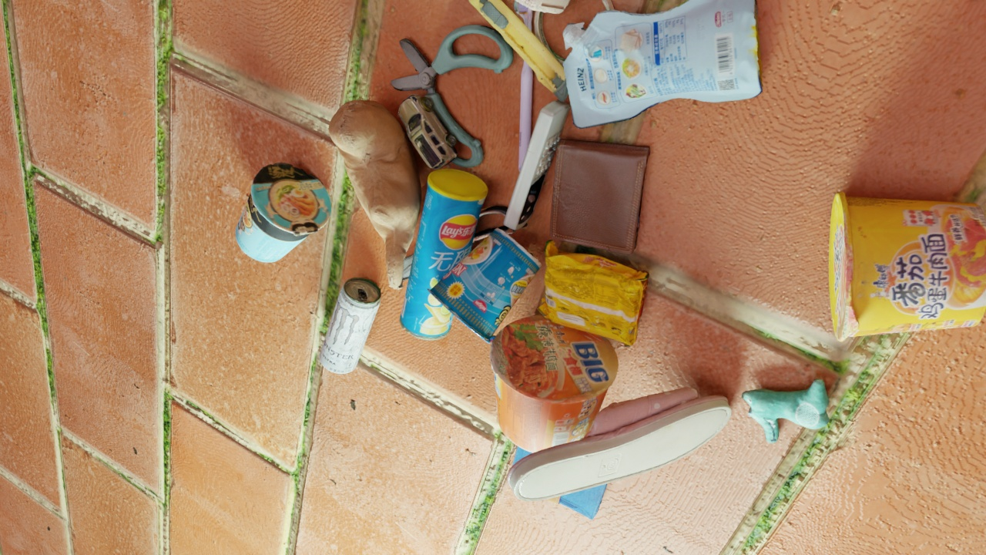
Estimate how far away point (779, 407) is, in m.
0.775
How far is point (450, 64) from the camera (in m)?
0.803
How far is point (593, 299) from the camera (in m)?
0.804
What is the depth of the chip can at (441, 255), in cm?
87.3
